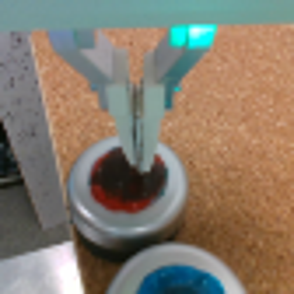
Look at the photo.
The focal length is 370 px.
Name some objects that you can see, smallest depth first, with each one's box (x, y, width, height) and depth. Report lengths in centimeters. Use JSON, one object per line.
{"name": "white round container", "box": [108, 245, 137, 49], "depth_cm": 17.2}
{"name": "silver round container", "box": [66, 136, 123, 116], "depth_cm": 18.8}

